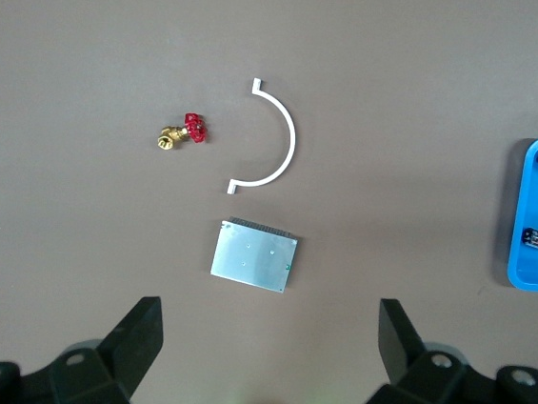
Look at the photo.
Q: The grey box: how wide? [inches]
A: 5.1
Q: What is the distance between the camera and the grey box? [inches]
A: 24.7
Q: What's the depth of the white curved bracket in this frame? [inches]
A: 23.9
